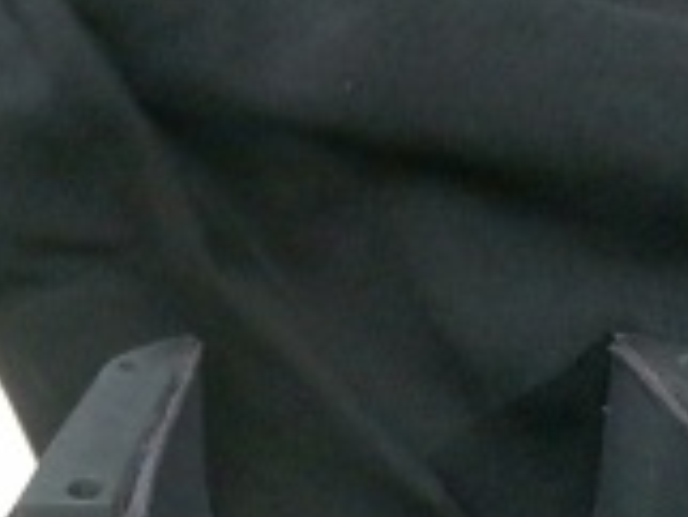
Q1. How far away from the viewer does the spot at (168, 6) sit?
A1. 5 in

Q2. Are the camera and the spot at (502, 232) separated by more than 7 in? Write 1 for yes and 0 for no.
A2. 0

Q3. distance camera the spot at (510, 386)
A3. 4 in

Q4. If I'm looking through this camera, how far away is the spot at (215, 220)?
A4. 5 in

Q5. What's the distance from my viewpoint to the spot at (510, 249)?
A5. 5 in

